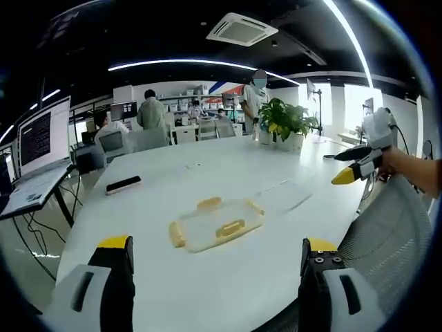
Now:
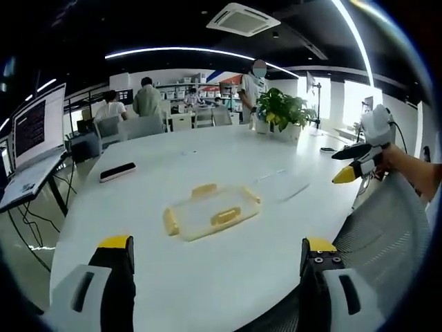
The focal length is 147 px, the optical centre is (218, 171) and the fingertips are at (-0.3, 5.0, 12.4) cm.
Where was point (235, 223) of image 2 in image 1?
[240, 234]
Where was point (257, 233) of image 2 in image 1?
[262, 244]
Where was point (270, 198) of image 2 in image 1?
[274, 209]
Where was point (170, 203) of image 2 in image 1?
[176, 216]
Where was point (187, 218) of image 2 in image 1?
[193, 231]
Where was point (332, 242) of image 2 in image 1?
[337, 247]
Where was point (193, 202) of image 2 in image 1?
[199, 215]
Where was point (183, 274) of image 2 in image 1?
[188, 285]
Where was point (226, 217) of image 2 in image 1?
[230, 229]
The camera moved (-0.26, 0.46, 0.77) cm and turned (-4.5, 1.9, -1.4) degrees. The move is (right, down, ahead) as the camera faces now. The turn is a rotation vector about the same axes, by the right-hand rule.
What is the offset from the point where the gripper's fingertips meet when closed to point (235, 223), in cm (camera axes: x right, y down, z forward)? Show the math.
Match in image 1: (240, 234)
Lens distortion: small
Corrected for the turn = (240, 234) rotated by (4.5, -1.9, 1.4) degrees = (233, 221)
Parallax in x = 233 - 235 = -2 px, too small to triangulate
Estimated depth ≈ 26.5 cm
Right of the camera ≈ 3.3 cm
Down from the camera ≈ 9.8 cm
Offset = (right, down, depth) - fingertips = (3.3, 9.8, 26.5) - (-0.3, 5.0, 12.4) = (3.6, 4.8, 14.1) cm
Is that point where the fingertips would close? no
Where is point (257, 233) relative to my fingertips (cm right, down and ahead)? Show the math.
Match in image 1: (262, 244)
Lens distortion: too large to triangulate
Estimated depth ≈ 24.0 cm
Right of the camera ≈ 7.1 cm
Down from the camera ≈ 11.1 cm
Offset = (right, down, depth) - fingertips = (7.1, 11.1, 24.0) - (-0.3, 5.0, 12.4) = (7.4, 6.1, 11.6) cm
Is that point where the fingertips would close? no
